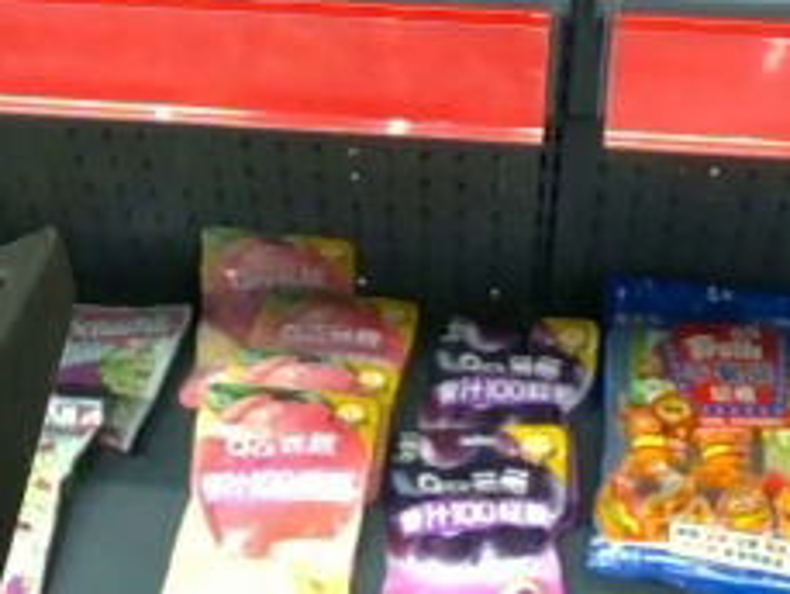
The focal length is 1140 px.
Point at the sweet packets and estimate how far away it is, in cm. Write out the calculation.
Location: (484, 499)
Opposite edges: (392, 477), (577, 496)
Size in pixels = √((577 − 392)² + (496 − 477)²) = 186 px
Physical size ≈ 11.3 cm
Depth = focal length × physical size ÷ size in pixels = 1140 × 11.3 ÷ 186 = 69.3 cm
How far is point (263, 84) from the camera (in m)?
0.360
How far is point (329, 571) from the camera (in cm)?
65.1
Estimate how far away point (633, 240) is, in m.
0.769
